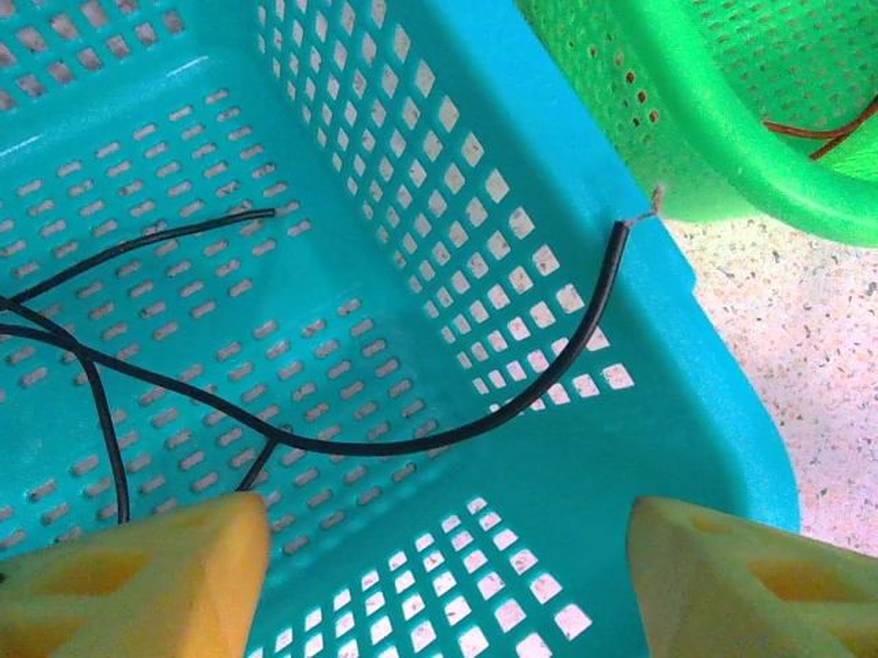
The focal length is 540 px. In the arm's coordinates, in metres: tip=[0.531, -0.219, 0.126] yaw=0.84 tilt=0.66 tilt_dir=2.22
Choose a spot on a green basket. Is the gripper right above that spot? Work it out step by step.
Green basket: pixel (659, 96)
Going straight down, the gripper lands at: (406, 472)
Error right in the picture: about 0.058 m
Error up in the picture: about 0.100 m
Picture right, in the arm's axes = (cos(yaw), sin(yaw)) = (cos(0.84), sin(0.84)) = (0.667, 0.745)
Picture up, in the arm's axes = (-sin(yaw), cos(yaw)) = (-0.745, 0.667)
Move = error right * picture right + error up * picture up = 0.058 * (0.667, 0.745) + 0.100 * (-0.745, 0.667) = (-0.036, 0.110) m
New position = tip + move = (0.531, -0.219) + (-0.036, 0.110) = (0.495, -0.109) m
Distance to move = sqrt((-0.036)^2 + 0.110^2) = 0.116 m
Lined up (within 0.02 m)? 0.116 >= 0.02, so no
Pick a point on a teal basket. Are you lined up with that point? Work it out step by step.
Teal basket: pixel (412, 165)
Going straight down, the gripper lands at: (406, 472)
Error right in the picture: about -0.004 m
Error up in the picture: about 0.089 m
Picture right, in the arm's axes = (cos(yaw), sin(yaw)) = (cos(0.84), sin(0.84)) = (0.667, 0.745)
Picture up, in the arm's axes = (-sin(yaw), cos(yaw)) = (-0.745, 0.667)
Move = error right * picture right + error up * picture up = -0.004 * (0.667, 0.745) + 0.089 * (-0.745, 0.667) = (-0.069, 0.056) m
New position = tip + move = (0.531, -0.219) + (-0.069, 0.056) = (0.462, -0.163) m
Distance to move = sqrt((-0.069)^2 + 0.056^2) = 0.089 m
Lined up (within 0.02 m)? 0.089 >= 0.02, so no
